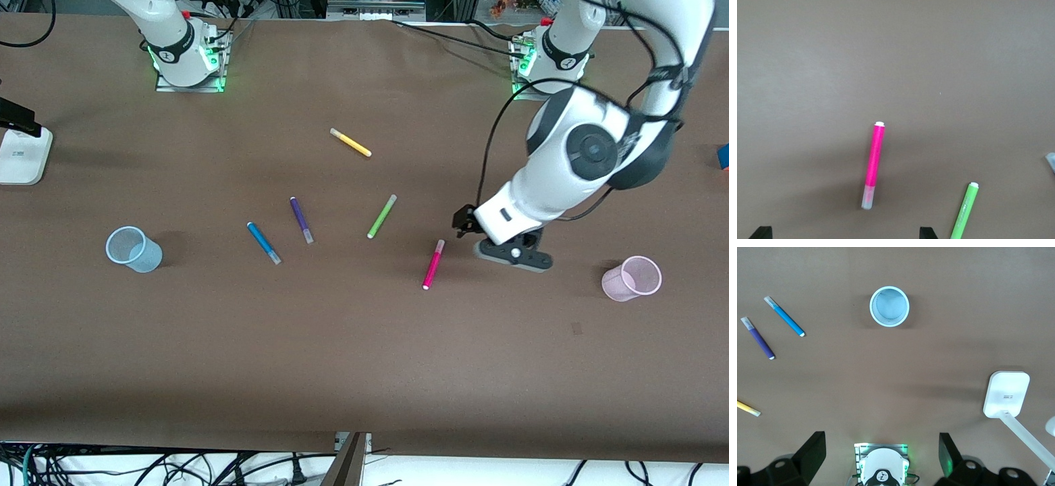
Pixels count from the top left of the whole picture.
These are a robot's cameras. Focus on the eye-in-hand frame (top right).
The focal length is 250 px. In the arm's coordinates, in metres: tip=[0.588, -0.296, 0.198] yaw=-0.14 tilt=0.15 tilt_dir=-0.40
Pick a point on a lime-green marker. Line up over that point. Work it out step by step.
Lime-green marker: pixel (963, 217)
Where the gripper would land: (835, 162)
Gap right in the image ≈ 0.205 m
Gap up in the image ≈ -0.101 m
Image right, in the arm's axes = (cos(yaw), sin(yaw)) = (cos(-0.14), sin(-0.14)) = (0.990, -0.140)
Image up, in the arm's axes = (-sin(yaw), cos(yaw)) = (0.140, 0.990)
Move = gap right × image right + gap up × image up = 0.205 × (0.990, -0.140) + (-0.101) × (0.140, 0.990) = (0.189, -0.129) m
New position = tip + move = (0.588, -0.296) + (0.189, -0.129) = (0.777, -0.425) m
Distance to move = √(0.189² + (-0.129)²) = 0.229 m
Already lined up (within 0.02 m)? 0.229 ≥ 0.02, so no
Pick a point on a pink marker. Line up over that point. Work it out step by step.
Pink marker: pixel (874, 163)
Where the gripper would land: (835, 162)
Gap right in the image ≈ 0.057 m
Gap up in the image ≈ -0.002 m
Image right, in the arm's axes = (cos(yaw), sin(yaw)) = (cos(-0.14), sin(-0.14)) = (0.990, -0.140)
Image up, in the arm's axes = (-sin(yaw), cos(yaw)) = (0.140, 0.990)
Move = gap right × image right + gap up × image up = 0.057 × (0.990, -0.140) + (-0.002) × (0.140, 0.990) = (0.056, -0.010) m
New position = tip + move = (0.588, -0.296) + (0.056, -0.010) = (0.644, -0.306) m
Distance to move = √(0.056² + (-0.010)²) = 0.057 m
Already lined up (within 0.02 m)? 0.057 ≥ 0.02, so no
